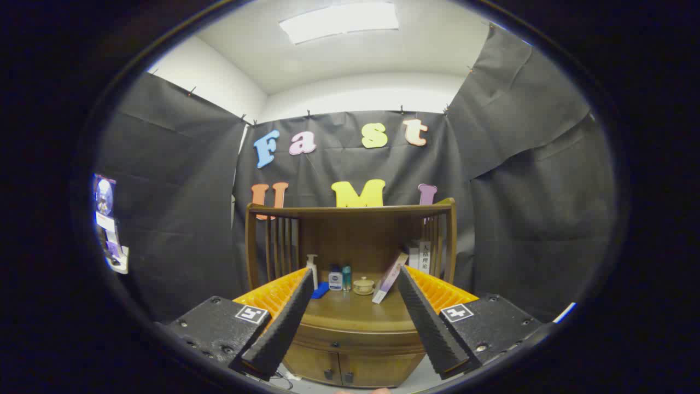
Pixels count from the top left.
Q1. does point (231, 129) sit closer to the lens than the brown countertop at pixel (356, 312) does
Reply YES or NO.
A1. NO

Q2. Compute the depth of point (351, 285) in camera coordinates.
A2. 677 mm

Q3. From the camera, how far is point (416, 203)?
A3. 1054 mm

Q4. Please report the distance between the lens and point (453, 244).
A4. 331 mm

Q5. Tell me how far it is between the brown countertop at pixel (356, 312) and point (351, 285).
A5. 216 mm

